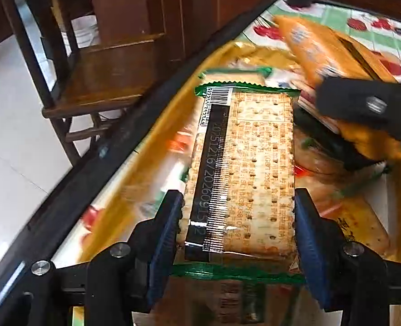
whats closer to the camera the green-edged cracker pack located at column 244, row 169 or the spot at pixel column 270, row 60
the green-edged cracker pack located at column 244, row 169
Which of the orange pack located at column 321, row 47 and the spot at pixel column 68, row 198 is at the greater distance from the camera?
the spot at pixel column 68, row 198
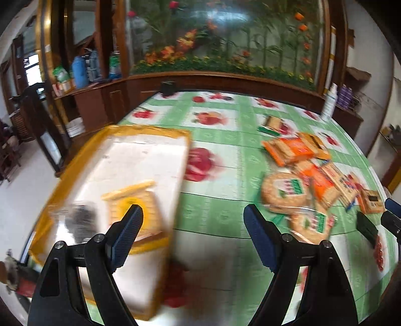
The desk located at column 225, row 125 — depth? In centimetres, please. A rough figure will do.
37 cm
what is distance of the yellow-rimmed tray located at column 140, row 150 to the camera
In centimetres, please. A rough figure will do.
29 cm
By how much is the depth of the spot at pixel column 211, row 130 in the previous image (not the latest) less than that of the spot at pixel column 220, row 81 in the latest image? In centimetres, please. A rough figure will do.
95 cm
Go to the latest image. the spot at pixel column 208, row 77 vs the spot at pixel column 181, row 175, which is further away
the spot at pixel column 208, row 77
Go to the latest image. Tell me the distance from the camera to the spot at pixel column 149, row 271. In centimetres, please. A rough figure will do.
14 cm
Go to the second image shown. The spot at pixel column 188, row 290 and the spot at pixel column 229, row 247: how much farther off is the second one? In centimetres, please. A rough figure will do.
4 cm
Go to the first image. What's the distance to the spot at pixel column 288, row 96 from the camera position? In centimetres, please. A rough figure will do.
13 cm
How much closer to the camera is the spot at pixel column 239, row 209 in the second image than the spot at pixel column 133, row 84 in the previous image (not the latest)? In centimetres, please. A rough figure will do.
59 cm
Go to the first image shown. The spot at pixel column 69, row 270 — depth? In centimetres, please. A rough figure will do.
8 cm
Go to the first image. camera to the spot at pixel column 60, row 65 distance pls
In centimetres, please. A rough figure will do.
81 cm
